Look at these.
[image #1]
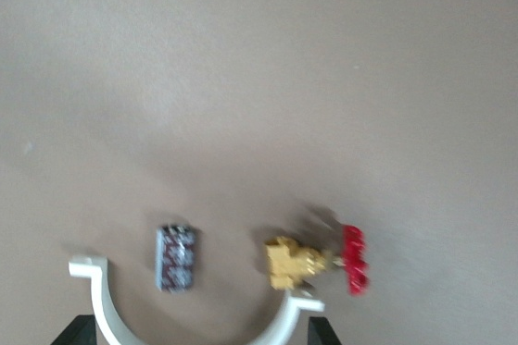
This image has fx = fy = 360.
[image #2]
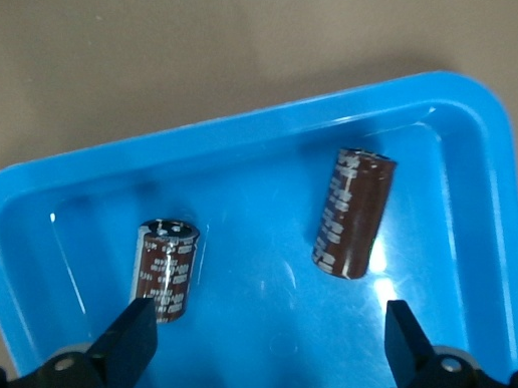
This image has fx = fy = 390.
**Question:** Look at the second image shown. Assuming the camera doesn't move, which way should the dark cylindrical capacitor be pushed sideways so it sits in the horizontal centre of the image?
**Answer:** Left.

